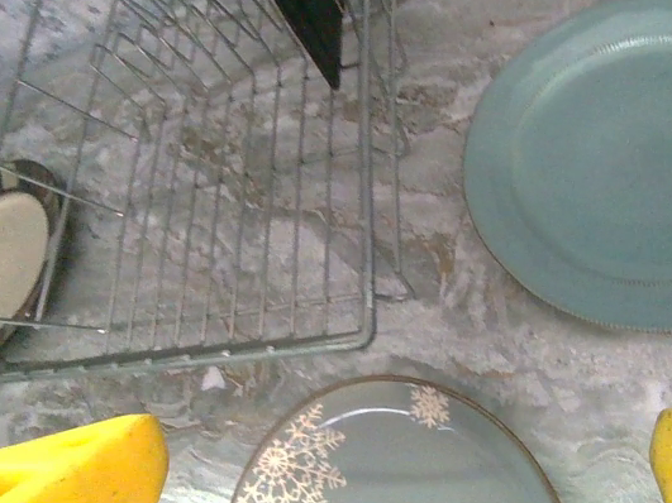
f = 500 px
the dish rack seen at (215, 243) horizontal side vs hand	left
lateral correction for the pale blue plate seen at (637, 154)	right
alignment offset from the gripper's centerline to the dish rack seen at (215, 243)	15.9 centimetres to the left, 10.1 centimetres down
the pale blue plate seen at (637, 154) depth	30.4 centimetres
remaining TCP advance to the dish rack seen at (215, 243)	31.1 centimetres
